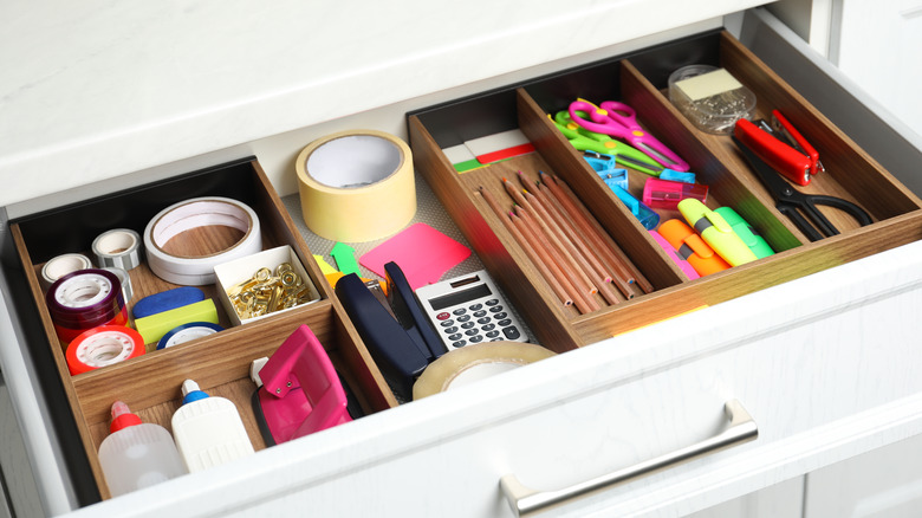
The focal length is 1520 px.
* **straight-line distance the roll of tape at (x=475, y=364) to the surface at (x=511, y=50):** 1 foot.
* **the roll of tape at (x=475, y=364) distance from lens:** 4 feet.
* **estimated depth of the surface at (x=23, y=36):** 4 feet.
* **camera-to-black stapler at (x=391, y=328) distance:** 4 feet.
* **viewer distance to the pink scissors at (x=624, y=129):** 5 feet.
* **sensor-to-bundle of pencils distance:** 4 feet.
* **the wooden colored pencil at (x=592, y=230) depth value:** 4 feet.
